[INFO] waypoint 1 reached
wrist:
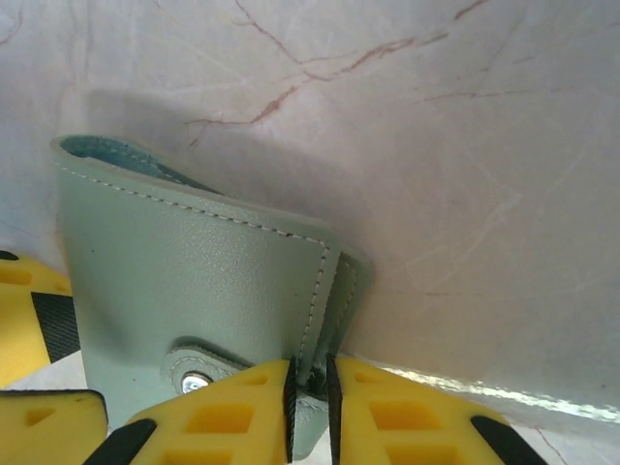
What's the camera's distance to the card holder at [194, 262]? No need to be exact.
84 mm.

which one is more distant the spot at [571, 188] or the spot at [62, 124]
The spot at [62, 124].

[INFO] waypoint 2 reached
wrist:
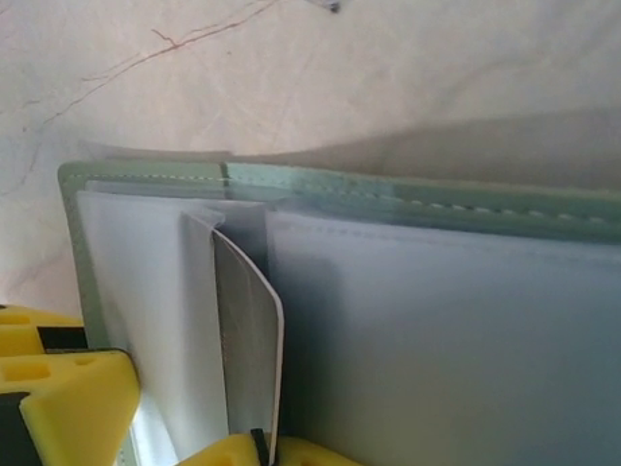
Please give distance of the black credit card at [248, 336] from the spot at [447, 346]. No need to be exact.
40 mm.

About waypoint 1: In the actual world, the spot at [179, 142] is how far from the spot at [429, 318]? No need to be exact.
70 mm.

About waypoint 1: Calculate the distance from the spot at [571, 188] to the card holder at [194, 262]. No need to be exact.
73 mm.

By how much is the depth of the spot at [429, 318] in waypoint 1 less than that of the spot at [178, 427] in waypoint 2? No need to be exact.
50 mm.

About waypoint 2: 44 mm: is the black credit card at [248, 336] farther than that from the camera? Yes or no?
Yes.

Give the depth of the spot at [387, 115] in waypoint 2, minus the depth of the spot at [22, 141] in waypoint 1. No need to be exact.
-33 mm.

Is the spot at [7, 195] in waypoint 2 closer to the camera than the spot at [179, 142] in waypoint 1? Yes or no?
No.

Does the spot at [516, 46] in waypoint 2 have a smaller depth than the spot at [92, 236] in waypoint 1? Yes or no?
Yes.

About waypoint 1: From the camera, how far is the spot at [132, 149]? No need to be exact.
94 mm.

